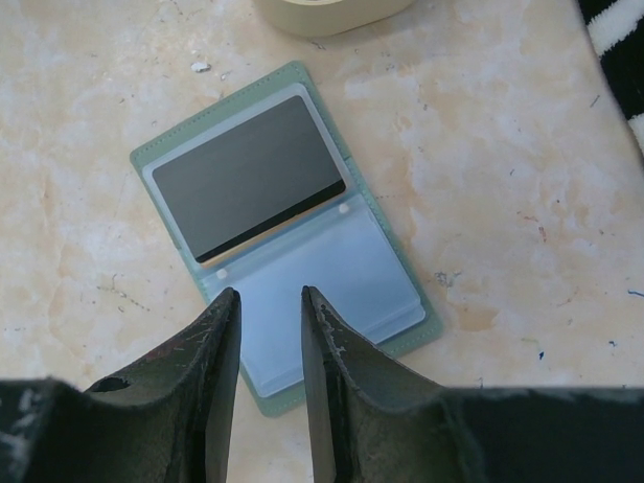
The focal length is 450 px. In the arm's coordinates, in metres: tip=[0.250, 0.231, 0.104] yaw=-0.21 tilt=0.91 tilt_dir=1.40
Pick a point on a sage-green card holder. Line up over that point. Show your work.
Sage-green card holder: at (329, 248)
Spot straight below the gripper: (282, 281)
Offset right in the picture ≈ 0.024 m
Offset up in the picture ≈ 0.016 m
Picture right, in the arm's axes = (cos(yaw), sin(yaw)) = (cos(-0.21), sin(-0.21)) = (0.978, -0.208)
Picture up, in the arm's axes = (-sin(yaw), cos(yaw)) = (0.208, 0.978)
Move = offset right * picture right + offset up * picture up = 0.024 * (0.978, -0.208) + 0.016 * (0.208, 0.978) = (0.027, 0.011) m
Goal = tip + move = (0.250, 0.231) + (0.027, 0.011) = (0.277, 0.242) m
Distance to move = sqrt(0.027^2 + 0.011^2) = 0.029 m
Lined up before the move (within 0.02 m)? 0.029 >= 0.02, so no
